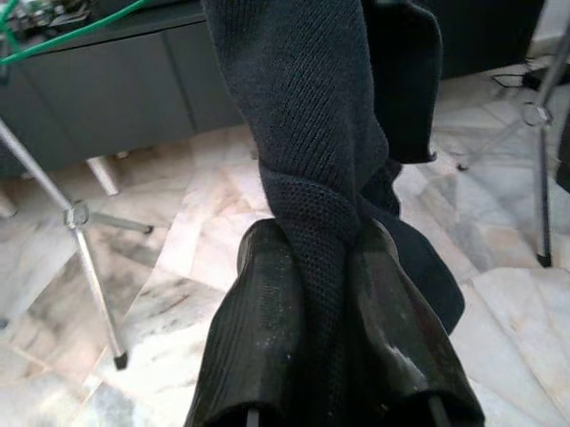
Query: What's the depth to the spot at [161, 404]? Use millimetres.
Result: The camera is 768 mm from the spot at [161, 404].
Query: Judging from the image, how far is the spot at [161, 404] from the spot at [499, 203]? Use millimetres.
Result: Straight line: 1024 mm.
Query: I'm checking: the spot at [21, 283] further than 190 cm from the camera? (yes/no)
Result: No.
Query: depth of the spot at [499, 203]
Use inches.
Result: Approximately 40.7 in.
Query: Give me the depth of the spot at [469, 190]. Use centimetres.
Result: Estimated at 108.6 cm.
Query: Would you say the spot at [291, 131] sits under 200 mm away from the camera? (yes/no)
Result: Yes.
